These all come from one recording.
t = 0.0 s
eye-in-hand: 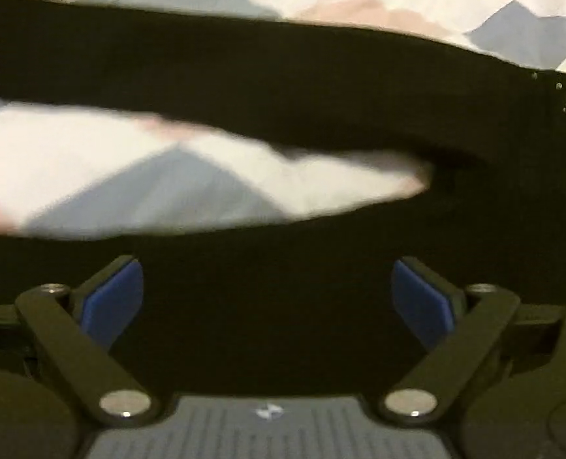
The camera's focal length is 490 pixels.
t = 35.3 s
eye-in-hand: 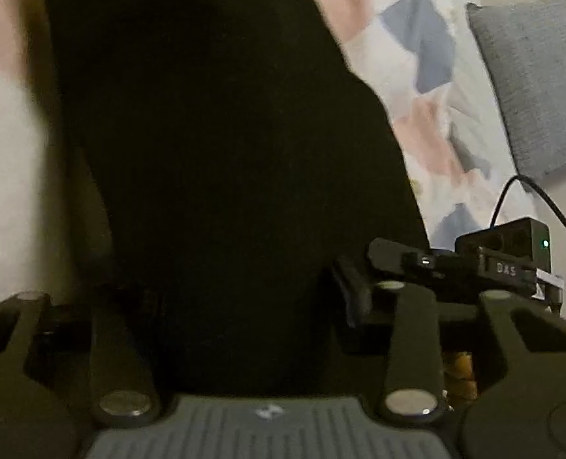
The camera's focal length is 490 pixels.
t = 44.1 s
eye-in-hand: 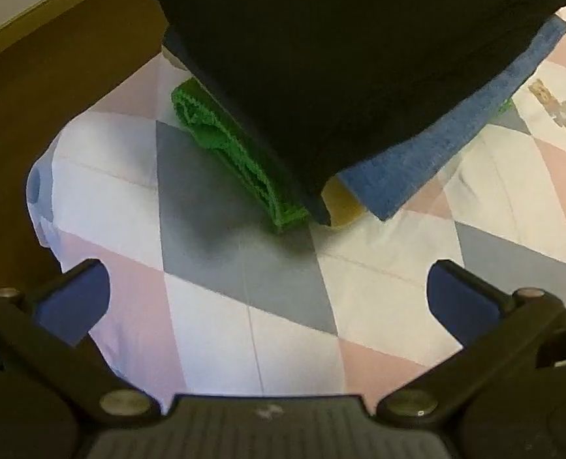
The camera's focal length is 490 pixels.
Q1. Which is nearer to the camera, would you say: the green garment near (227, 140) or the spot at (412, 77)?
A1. The spot at (412, 77)

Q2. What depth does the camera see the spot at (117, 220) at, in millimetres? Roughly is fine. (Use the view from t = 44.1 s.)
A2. 398 mm

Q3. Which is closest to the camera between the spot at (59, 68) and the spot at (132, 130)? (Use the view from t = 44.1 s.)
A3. The spot at (132, 130)

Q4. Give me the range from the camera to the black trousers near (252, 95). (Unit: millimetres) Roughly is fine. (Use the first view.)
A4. 411 mm

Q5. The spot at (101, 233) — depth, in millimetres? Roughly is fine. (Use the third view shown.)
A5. 398 mm

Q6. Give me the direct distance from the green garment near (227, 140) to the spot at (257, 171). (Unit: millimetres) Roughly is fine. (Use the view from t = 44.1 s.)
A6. 39 mm

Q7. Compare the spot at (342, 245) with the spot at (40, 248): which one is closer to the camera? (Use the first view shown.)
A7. The spot at (40, 248)

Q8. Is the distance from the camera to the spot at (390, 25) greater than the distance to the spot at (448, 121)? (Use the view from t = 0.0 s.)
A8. Yes

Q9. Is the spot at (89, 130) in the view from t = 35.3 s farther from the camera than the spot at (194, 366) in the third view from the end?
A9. No

